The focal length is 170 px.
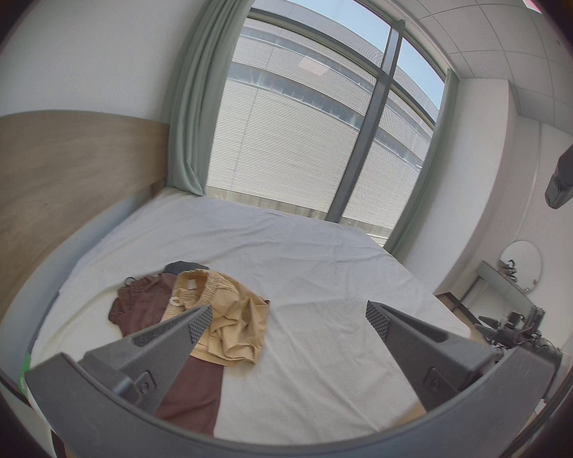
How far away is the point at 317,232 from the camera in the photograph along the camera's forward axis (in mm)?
1279

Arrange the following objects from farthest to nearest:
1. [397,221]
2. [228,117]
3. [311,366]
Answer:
[397,221] → [228,117] → [311,366]

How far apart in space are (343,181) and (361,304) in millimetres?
1278

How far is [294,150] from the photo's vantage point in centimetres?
135.5

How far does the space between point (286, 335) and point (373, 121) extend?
178.7 centimetres

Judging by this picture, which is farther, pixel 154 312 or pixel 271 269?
pixel 271 269

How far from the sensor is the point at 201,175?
1144 mm

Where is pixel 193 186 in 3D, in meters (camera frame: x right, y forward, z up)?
(-0.699, 1.110, 0.319)

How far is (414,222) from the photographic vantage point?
1.79m

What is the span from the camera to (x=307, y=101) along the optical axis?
1175 millimetres

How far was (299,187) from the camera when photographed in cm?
154.0

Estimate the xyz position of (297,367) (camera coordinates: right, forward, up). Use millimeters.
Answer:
(30, 370, -376)

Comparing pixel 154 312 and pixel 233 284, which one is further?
pixel 233 284

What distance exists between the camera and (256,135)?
3.946 ft

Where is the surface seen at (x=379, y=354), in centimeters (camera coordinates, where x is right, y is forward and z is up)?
(32.6, 44.6, -44.1)

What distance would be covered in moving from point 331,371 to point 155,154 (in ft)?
4.54

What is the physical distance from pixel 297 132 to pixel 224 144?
620 millimetres

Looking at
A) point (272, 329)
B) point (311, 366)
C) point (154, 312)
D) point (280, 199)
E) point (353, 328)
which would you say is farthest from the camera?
point (280, 199)

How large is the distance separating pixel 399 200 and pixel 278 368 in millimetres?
2185

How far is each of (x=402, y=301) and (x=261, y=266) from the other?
785mm

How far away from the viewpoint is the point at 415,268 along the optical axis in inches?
67.10

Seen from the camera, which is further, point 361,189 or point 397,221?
point 397,221

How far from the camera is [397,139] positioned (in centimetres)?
144.8
